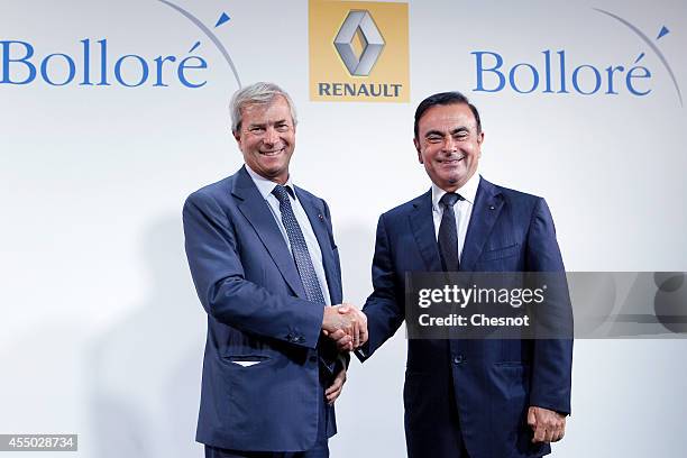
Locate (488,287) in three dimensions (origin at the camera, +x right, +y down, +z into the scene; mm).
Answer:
(460, 187, 2412)

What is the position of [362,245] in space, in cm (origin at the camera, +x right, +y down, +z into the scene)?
(7, 6, 296)

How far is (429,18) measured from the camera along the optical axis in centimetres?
304

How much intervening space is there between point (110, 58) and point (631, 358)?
7.72 ft

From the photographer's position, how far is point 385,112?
299cm

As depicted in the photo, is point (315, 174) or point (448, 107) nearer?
point (448, 107)

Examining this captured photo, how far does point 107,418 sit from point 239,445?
2.97ft

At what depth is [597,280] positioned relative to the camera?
9.95 ft

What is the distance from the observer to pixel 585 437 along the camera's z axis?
9.96 ft

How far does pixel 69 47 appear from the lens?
287cm

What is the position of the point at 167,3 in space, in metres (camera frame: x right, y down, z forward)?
(-0.67, -0.86, 2.92)

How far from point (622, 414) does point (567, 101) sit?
127 cm

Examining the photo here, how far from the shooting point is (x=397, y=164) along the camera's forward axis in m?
2.97

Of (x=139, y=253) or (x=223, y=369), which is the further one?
(x=139, y=253)

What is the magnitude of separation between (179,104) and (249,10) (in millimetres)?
461

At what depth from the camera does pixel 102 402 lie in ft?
9.25

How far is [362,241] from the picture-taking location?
2.96m

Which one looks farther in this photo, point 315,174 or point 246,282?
point 315,174

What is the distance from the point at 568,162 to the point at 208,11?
60.6 inches

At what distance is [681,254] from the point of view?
309 centimetres

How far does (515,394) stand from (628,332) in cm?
100
